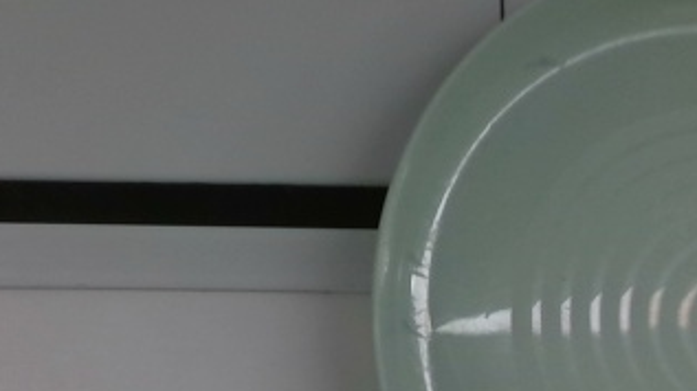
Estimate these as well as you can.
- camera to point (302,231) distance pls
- About 10.0 inches
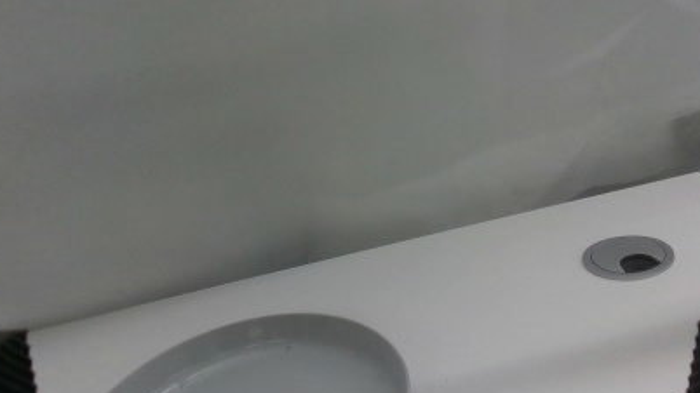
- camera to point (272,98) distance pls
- About 23.0 inches
